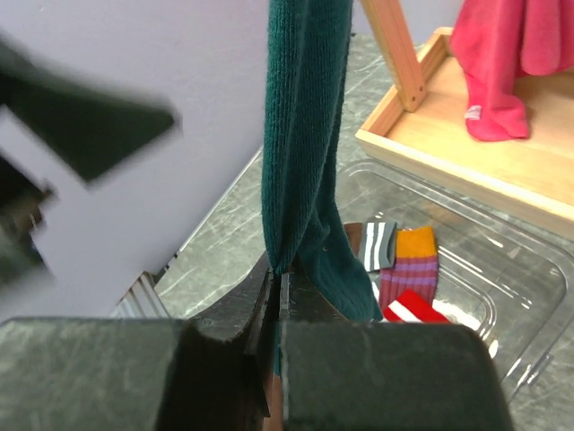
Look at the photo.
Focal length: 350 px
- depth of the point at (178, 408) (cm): 3.4
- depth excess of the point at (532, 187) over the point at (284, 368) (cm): 41.1
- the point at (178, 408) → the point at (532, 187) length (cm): 51.7
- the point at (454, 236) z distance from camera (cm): 46.9
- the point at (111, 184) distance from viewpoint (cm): 64.5
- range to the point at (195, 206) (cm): 77.5
